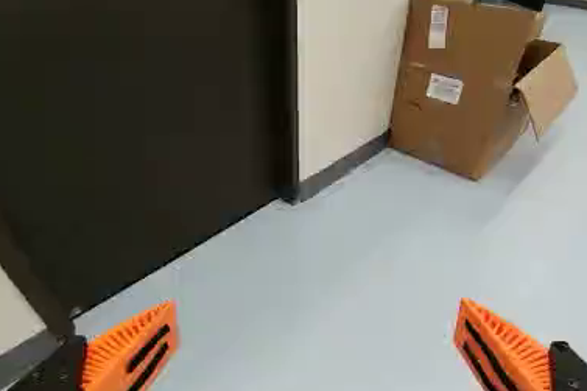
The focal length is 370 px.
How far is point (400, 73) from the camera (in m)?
1.65
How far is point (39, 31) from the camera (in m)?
0.75
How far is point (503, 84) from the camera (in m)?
1.38
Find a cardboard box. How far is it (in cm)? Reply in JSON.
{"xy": [478, 78], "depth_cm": 142.5}
